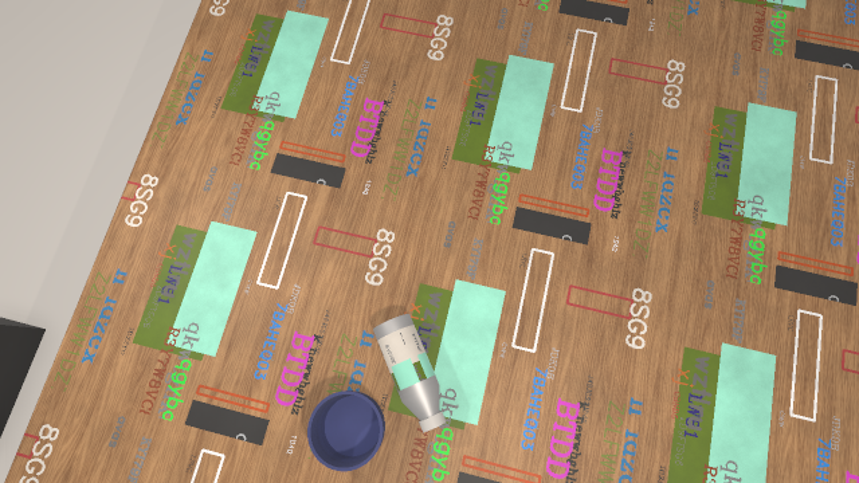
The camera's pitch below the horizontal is 76 degrees.
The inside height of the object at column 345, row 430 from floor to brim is 5.3 centimetres.
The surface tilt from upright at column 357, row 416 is 90 degrees.
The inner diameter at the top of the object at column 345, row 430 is 7.8 centimetres.
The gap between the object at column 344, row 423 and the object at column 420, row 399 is 2.6 centimetres.
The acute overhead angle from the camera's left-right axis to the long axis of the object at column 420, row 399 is 67 degrees.
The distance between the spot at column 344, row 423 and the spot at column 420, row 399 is 10.9 centimetres.
